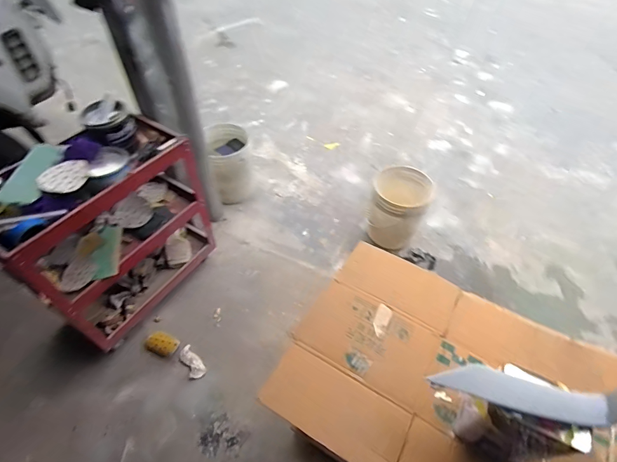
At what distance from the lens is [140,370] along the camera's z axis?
1.50 meters

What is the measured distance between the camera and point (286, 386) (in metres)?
0.92

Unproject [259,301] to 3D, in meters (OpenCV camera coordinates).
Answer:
(-0.228, 0.336, 1.739)

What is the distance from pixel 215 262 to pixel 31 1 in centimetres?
137.5

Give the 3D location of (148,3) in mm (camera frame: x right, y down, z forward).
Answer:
(-491, -701, 1146)

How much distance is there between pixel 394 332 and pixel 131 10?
1234 millimetres

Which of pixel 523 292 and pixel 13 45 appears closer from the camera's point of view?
pixel 13 45

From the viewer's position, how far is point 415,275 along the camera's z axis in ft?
3.69

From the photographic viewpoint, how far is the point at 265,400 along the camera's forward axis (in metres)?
0.90

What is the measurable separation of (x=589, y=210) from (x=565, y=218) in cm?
15.7

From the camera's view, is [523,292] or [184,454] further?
[523,292]

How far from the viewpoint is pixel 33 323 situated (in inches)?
58.06

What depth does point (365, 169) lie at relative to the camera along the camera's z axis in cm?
233.9

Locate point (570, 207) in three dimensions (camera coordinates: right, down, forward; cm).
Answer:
(161.1, -14.2, 217.5)

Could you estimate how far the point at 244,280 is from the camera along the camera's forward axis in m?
1.81

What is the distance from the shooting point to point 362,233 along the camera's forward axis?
2.06 m

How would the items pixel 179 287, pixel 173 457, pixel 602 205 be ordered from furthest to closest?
1. pixel 602 205
2. pixel 179 287
3. pixel 173 457

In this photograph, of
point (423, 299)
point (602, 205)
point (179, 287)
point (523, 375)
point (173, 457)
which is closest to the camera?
point (523, 375)

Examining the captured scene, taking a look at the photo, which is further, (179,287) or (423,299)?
(179,287)

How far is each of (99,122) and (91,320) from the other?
0.76m

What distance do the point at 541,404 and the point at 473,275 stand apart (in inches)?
52.08

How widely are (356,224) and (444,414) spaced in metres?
1.28

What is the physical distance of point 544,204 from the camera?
2219mm
